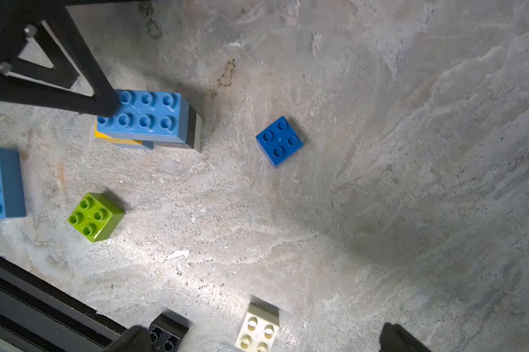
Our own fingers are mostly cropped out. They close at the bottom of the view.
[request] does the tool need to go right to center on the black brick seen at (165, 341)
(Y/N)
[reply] N
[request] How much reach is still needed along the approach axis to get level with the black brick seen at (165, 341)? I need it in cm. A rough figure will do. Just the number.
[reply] 8
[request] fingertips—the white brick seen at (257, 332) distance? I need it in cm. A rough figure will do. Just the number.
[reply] 14
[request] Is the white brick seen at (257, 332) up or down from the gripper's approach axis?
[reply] down
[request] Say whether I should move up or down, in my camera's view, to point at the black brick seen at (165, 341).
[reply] down
